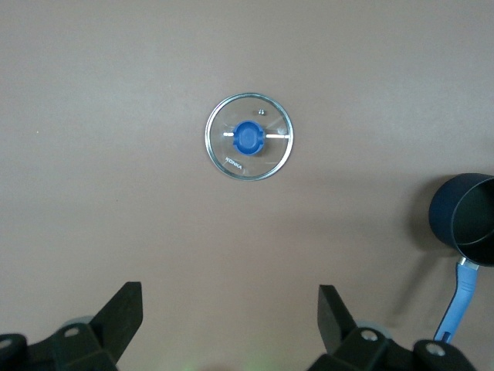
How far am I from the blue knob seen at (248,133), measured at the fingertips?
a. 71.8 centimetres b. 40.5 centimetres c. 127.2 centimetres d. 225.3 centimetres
b. 40.5 centimetres
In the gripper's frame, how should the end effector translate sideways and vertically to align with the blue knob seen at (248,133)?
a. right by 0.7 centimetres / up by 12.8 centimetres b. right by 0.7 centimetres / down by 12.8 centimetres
a. right by 0.7 centimetres / up by 12.8 centimetres
